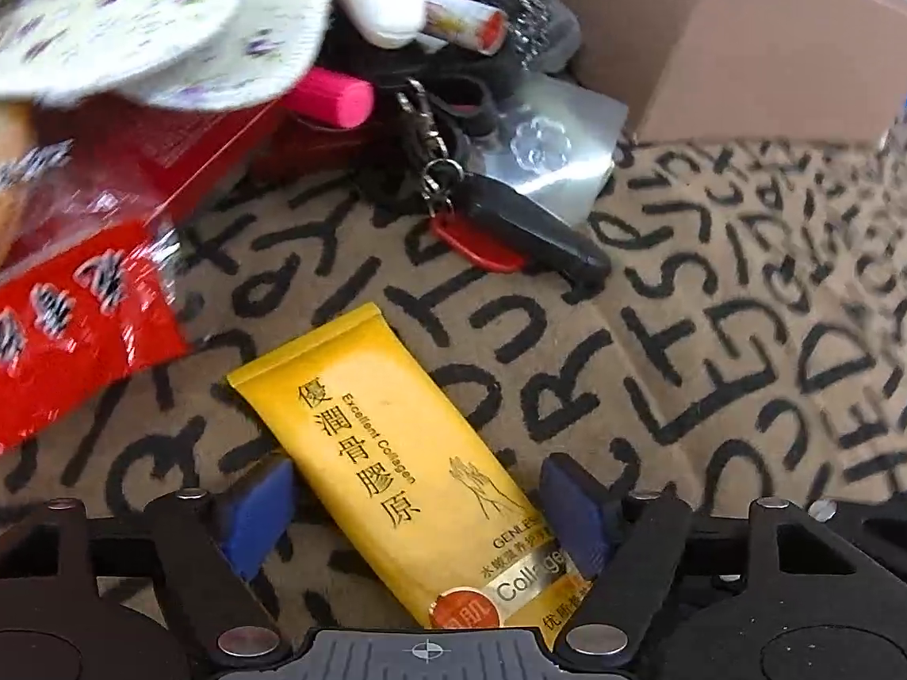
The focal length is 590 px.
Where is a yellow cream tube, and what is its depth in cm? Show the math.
Location: (376, 448)
Opposite edges: (350, 542), (481, 438)
Apparent size = sqrt((481 - 350)**2 + (542 - 438)**2) = 167 px
Actual size ~ 4.2 cm
Depth = focal length * actual size / apparent size = 590 * 4.2 / 167 = 14.8 cm
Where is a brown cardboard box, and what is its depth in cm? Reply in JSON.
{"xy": [717, 28], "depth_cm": 22.2}
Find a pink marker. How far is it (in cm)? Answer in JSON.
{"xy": [336, 99], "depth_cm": 18.3}
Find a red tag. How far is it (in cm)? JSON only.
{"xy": [480, 246], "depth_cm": 21.7}
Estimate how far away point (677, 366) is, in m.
0.196
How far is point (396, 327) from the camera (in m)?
0.196
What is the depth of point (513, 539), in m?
0.134
